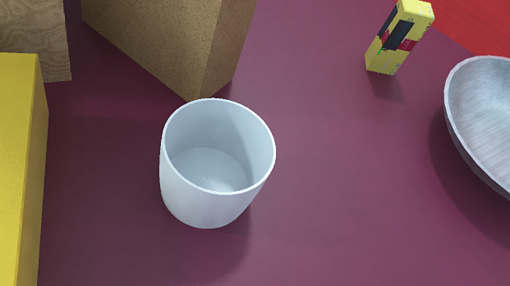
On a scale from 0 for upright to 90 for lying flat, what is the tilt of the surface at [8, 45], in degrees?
0
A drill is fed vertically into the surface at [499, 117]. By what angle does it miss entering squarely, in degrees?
0
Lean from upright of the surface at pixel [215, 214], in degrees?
4
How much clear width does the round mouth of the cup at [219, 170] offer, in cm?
6
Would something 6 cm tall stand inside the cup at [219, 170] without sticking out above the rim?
no
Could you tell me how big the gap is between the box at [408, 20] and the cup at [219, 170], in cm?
14
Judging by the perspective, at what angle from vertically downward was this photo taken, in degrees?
37
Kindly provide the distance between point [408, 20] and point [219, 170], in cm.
17
